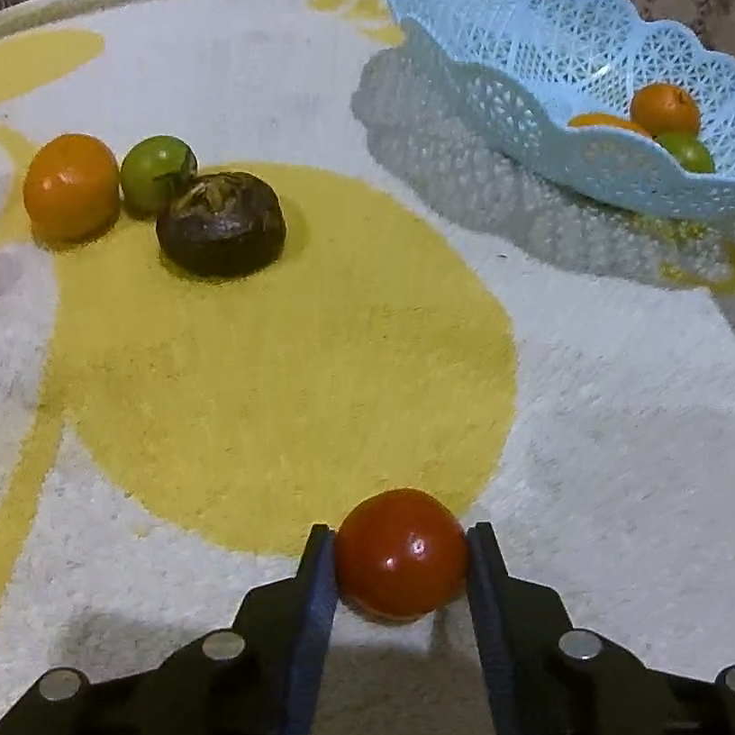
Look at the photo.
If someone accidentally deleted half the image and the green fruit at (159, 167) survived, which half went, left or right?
right

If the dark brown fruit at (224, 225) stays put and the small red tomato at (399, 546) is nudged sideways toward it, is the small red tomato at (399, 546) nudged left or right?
left

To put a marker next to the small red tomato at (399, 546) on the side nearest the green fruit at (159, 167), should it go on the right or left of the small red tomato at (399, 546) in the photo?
left

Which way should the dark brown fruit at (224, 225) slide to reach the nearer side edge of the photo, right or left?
left

